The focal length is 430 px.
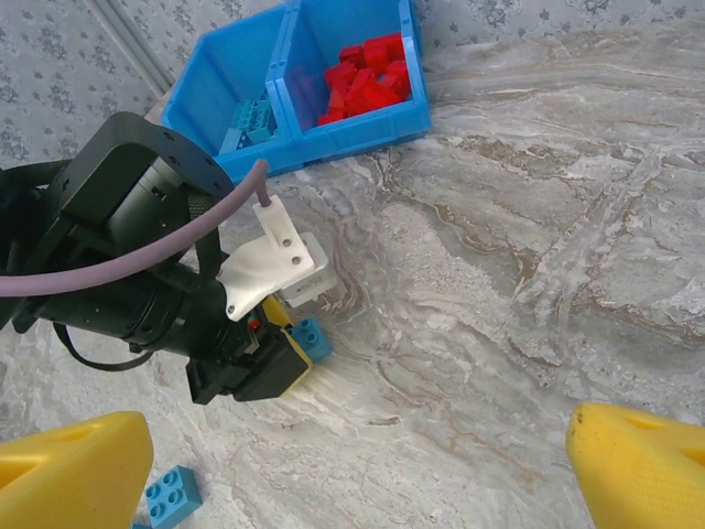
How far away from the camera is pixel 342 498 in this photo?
0.302 metres

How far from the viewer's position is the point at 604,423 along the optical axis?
0.081 metres

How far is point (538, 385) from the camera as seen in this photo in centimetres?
30.2

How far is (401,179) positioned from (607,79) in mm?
242

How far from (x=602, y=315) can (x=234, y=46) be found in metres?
0.591

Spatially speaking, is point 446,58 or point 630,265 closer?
point 630,265

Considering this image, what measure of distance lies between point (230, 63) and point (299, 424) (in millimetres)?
540

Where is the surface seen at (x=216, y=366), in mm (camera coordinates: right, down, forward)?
(-91, 67, 284)

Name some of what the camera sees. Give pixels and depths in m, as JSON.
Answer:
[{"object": "loose blue lego", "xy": [171, 497], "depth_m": 0.326}]

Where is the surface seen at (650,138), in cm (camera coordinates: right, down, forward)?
(27.3, -11.7, 39.1)

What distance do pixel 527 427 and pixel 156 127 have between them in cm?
29.4

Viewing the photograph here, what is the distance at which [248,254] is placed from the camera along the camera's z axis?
0.940 feet

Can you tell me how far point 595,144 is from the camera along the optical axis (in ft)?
1.338

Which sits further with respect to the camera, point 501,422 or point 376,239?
point 376,239

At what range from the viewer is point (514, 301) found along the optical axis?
1.130ft

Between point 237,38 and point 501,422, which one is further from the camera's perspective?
point 237,38

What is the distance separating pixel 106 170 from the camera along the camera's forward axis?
20.0 centimetres

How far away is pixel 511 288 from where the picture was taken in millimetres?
352
